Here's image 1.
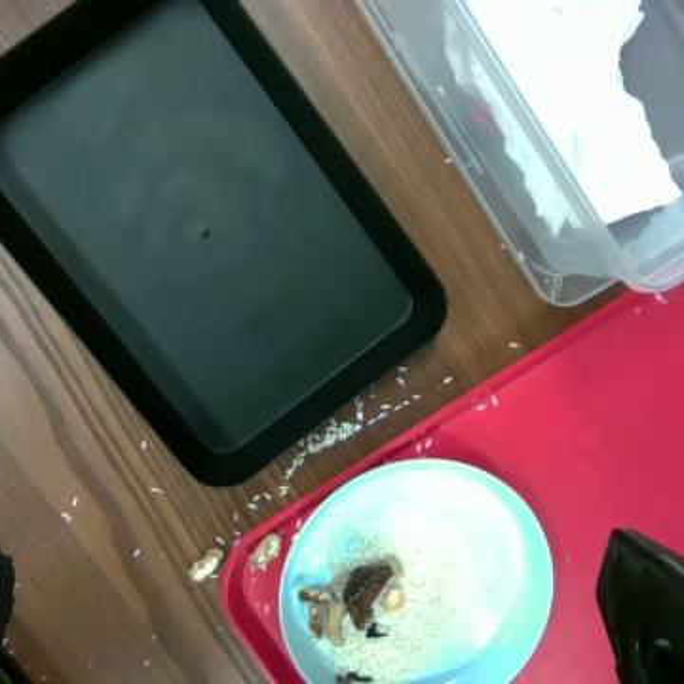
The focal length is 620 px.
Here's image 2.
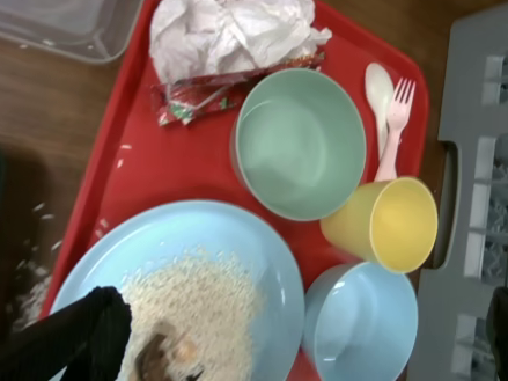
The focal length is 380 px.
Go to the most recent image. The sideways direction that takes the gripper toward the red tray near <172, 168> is left.
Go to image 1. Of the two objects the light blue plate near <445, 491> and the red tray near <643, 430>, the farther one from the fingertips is the red tray.
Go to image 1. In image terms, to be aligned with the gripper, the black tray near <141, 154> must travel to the right.
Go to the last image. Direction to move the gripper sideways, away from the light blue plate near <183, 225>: right.
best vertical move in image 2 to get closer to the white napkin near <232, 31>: up
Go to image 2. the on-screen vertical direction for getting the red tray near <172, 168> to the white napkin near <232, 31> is up
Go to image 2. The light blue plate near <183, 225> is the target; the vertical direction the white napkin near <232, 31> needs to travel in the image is down.
